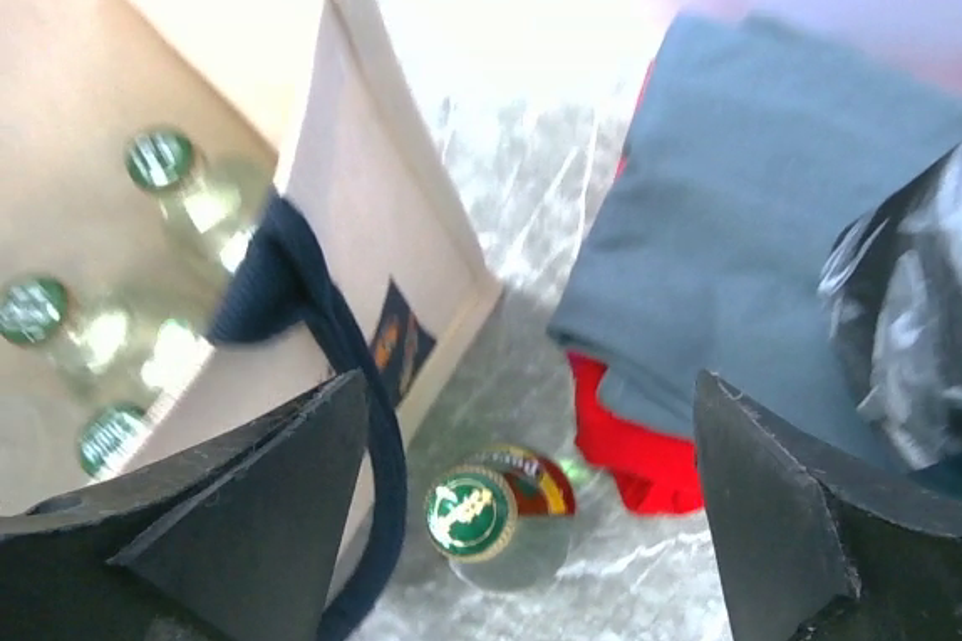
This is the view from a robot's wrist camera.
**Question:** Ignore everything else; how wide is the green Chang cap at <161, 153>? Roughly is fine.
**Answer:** around 3 centimeters

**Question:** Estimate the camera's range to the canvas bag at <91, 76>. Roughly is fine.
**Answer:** around 26 centimeters

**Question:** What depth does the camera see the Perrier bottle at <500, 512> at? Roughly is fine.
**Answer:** around 20 centimeters

